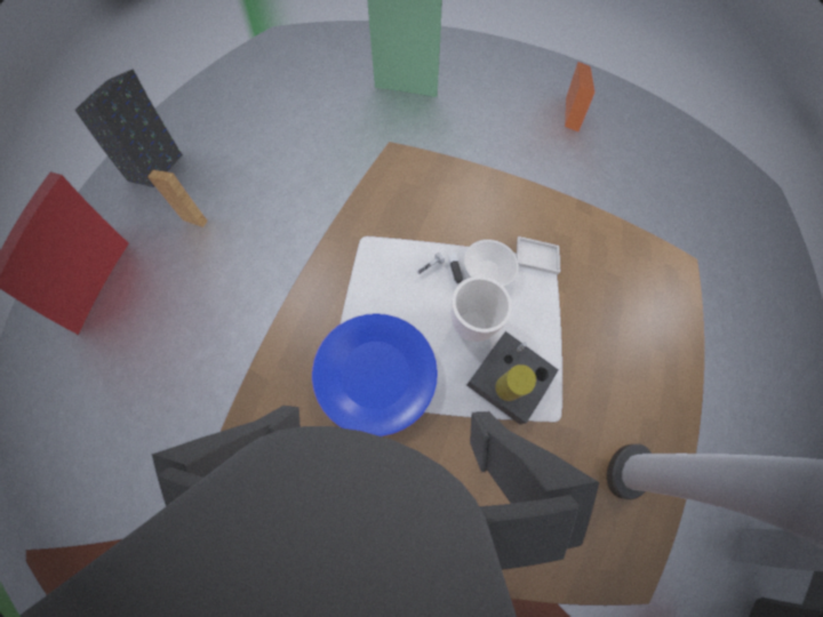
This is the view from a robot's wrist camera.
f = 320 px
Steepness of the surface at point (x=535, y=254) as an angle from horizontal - 0°
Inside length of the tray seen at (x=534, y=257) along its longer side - 7.4 cm
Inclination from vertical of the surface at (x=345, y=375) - 88°
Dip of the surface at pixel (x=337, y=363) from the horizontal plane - 23°
